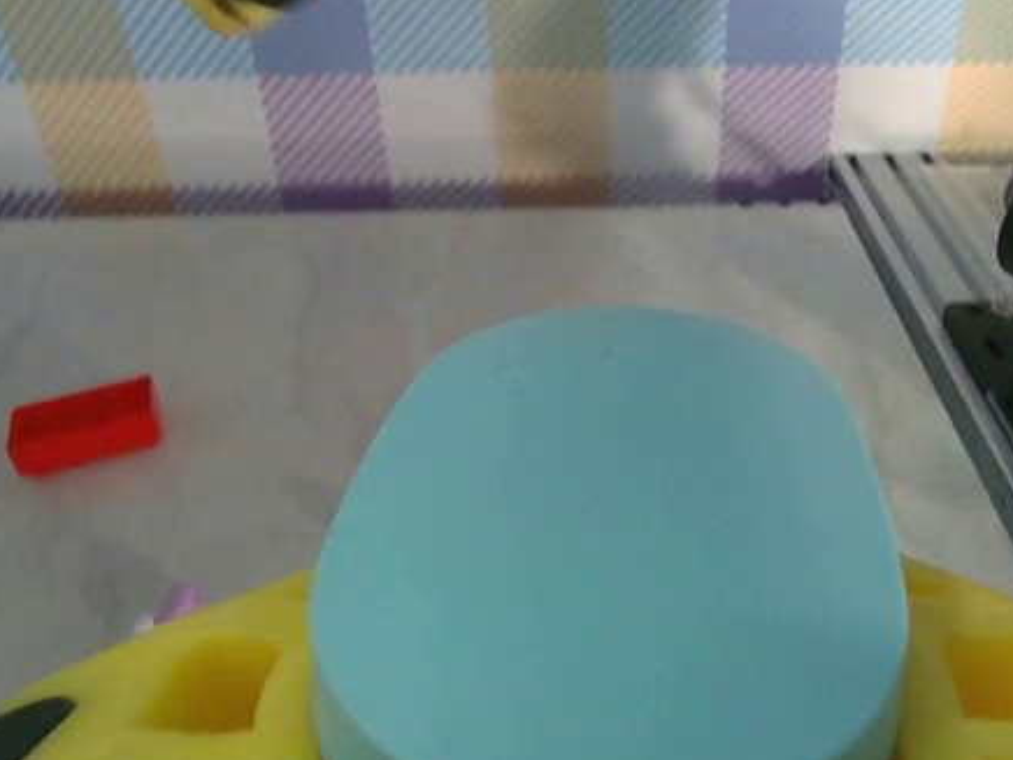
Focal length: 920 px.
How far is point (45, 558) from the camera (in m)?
0.40
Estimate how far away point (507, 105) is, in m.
0.70
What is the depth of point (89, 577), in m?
0.39
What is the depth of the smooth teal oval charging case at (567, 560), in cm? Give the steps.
Actual span: about 4.0 cm
Edges: (321, 560), (897, 560)
Apparent span = 897 - 321 = 576 px
Depth = focal length * actual span / apparent span = 920 * 4.0 / 576 = 6.4 cm
